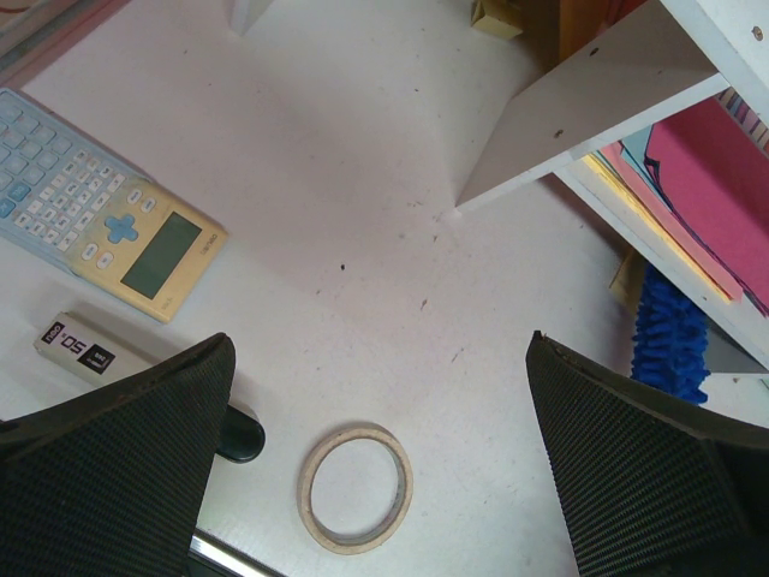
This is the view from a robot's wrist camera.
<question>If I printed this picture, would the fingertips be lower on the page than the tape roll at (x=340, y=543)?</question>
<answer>no</answer>
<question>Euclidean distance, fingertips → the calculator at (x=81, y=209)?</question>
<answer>approx. 257 millimeters</answer>
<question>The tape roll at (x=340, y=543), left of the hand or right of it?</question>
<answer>left</answer>
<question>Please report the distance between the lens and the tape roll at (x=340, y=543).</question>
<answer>approx. 350 millimeters</answer>
